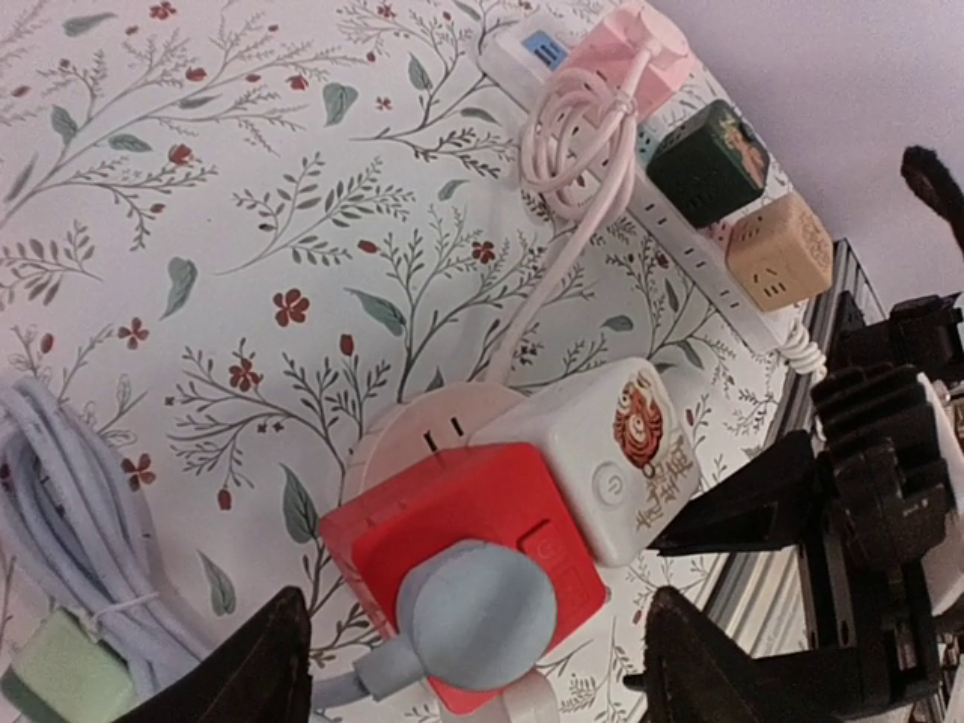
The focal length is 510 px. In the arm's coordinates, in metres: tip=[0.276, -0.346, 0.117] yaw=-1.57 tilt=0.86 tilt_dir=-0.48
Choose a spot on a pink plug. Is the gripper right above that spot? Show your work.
Pink plug: pixel (634, 26)
Going straight down, the gripper lands at: (450, 609)
Error right in the image ≈ 0.106 m
Error up in the image ≈ 0.266 m
Image right, in the arm's axes = (cos(yaw), sin(yaw)) = (cos(-1.57), sin(-1.57)) = (0.001, -1.000)
Image up, in the arm's axes = (-sin(yaw), cos(yaw)) = (1.000, 0.001)
Move = error right × image right + error up × image up = 0.106 × (0.001, -1.000) + 0.266 × (1.000, 0.001) = (0.266, -0.106) m
Target = tip + move = (0.276, -0.346) + (0.266, -0.106) = (0.542, -0.452) m
Length of the move = √(0.266² + (-0.106)²) = 0.286 m
Lined up (within 0.02 m)? 0.286 ≥ 0.02, so no
